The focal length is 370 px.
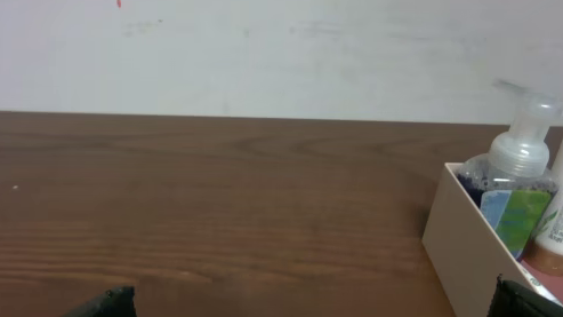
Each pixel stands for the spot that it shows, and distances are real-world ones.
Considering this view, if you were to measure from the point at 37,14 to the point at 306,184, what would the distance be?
1.460ft

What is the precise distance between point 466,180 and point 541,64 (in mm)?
437

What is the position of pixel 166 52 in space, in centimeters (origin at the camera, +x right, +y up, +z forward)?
(-17.0, 15.7, 56.9)

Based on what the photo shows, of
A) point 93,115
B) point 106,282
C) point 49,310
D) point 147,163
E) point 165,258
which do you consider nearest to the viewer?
point 49,310

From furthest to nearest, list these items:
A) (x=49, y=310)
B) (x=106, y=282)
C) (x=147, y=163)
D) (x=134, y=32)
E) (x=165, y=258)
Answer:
(x=134, y=32) > (x=147, y=163) > (x=165, y=258) > (x=106, y=282) > (x=49, y=310)

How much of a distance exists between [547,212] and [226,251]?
11.42 inches

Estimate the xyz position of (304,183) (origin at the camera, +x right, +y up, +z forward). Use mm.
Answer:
(29, -31, 453)

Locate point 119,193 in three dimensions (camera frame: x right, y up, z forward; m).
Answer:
(-0.179, -0.040, 0.423)

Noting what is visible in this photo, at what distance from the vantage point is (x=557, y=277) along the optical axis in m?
0.32

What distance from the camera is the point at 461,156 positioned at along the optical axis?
52.7 centimetres

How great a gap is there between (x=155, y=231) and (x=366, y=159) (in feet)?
0.94

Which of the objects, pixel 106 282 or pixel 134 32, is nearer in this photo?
pixel 106 282

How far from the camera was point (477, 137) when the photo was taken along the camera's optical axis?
586 mm

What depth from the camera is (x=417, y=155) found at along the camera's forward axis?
0.53 metres

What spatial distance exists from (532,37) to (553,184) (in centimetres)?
39.4

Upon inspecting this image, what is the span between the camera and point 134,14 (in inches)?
21.38

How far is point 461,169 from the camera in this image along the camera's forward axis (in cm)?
30.7

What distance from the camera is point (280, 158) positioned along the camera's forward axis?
1.651 feet

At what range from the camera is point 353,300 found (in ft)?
0.98

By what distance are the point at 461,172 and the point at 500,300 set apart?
25.1 cm

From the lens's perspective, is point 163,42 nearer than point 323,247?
No

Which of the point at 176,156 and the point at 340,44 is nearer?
the point at 176,156

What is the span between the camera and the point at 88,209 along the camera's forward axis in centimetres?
39.5
